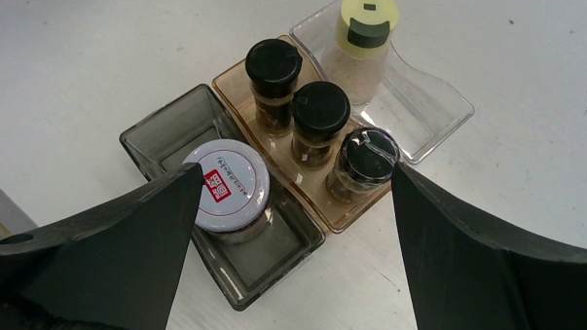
Could you work out how far sideways the hand needs to shift to line up with the white-capped jar at pixel [235, 212] in cm? A rough figure will do. 4 cm left
how far do the fingers have to go forward to get to the amber tray at pixel [306, 183]
I need it in cm. A rough figure will do. Around 10 cm
Would the gripper still be short of the white-capped jar at pixel [235, 212] after advancing 1.3 cm in the direction it points? Yep
